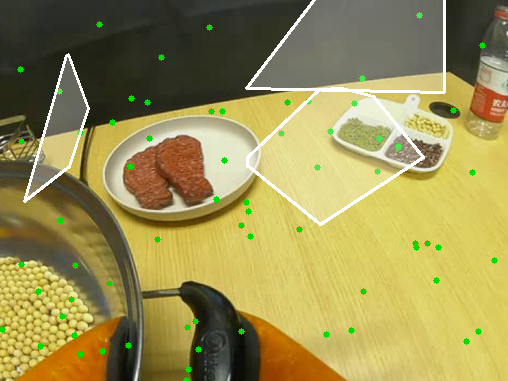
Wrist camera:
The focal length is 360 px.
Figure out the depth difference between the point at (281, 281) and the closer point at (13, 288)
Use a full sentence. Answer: The distance from the camera to the point at (281, 281) minus the distance to the point at (13, 288) comes out to 127 mm.
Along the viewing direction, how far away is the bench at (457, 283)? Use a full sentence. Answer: Relative to the camera, the bench at (457, 283) sits at a depth of 289 mm.
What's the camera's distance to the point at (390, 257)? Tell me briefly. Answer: The point at (390, 257) is at a depth of 324 mm.
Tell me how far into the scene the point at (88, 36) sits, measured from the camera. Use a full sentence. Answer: From the viewpoint of this photo, the point at (88, 36) is 485 mm away.
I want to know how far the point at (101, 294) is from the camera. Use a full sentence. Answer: The point at (101, 294) has a depth from the camera of 182 mm.
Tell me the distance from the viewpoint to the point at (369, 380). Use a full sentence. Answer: The distance from the camera to the point at (369, 380) is 228 mm.
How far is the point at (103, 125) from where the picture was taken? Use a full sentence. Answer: In this image, the depth of the point at (103, 125) is roughly 570 mm.
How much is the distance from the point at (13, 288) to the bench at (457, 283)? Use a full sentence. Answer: The bench at (457, 283) lies at a distance from the point at (13, 288) of about 379 mm.
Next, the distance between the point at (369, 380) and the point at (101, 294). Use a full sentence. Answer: In the real scene, the point at (369, 380) and the point at (101, 294) are separated by 216 mm, point to point.
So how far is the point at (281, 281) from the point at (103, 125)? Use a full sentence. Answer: The point at (281, 281) and the point at (103, 125) sit about 452 mm from each other.
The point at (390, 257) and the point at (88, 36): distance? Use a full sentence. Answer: A string stretched from the point at (390, 257) to the point at (88, 36) would measure 573 mm.
